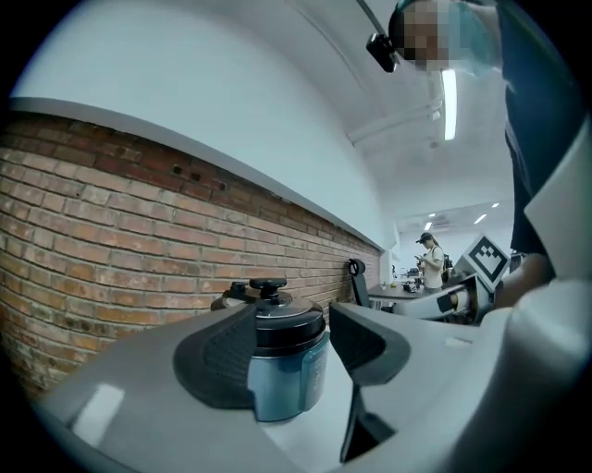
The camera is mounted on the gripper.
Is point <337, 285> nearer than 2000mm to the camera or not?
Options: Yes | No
Yes
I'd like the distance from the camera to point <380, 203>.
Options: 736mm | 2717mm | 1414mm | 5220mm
2717mm
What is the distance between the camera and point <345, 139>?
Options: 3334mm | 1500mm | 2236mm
1500mm
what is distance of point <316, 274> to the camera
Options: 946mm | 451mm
946mm
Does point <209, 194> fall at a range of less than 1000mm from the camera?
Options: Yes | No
Yes
